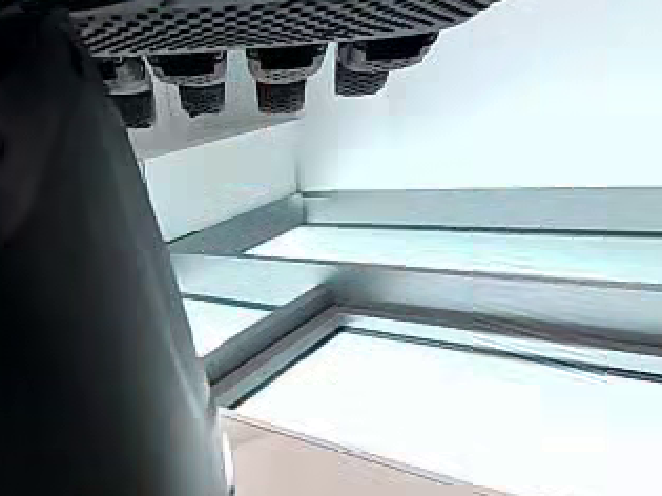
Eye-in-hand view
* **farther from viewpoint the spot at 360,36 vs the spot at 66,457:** the spot at 360,36
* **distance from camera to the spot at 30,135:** 5 centimetres
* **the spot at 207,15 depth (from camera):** 7 centimetres
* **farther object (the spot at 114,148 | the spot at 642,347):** the spot at 642,347
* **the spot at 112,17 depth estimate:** 6 centimetres
